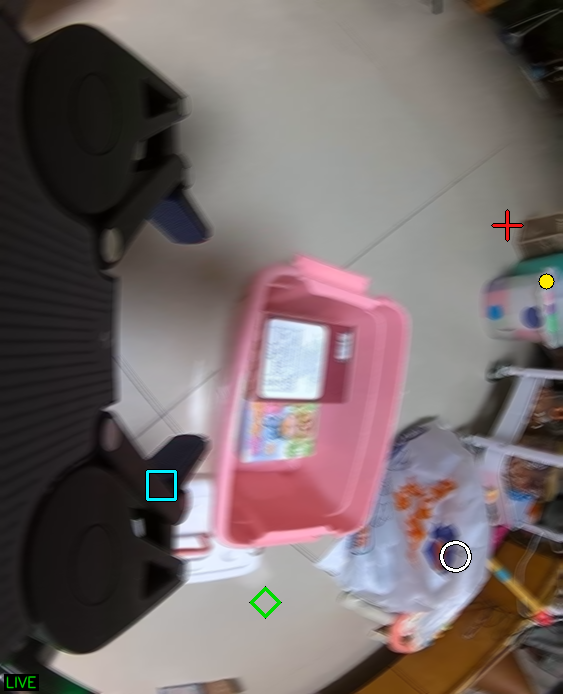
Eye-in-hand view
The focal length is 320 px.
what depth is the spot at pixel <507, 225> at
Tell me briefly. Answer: Approximately 29.3 in.
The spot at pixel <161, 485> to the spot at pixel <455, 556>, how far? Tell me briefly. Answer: Straight line: 18.2 in.
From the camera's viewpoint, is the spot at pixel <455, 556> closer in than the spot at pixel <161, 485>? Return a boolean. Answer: false
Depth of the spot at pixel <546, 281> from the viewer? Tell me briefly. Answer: 19.8 in, roughly.
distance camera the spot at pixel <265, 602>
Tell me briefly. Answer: Roughly 18.2 in.
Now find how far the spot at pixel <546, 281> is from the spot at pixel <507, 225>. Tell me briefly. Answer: My estimate is 13.6 in.
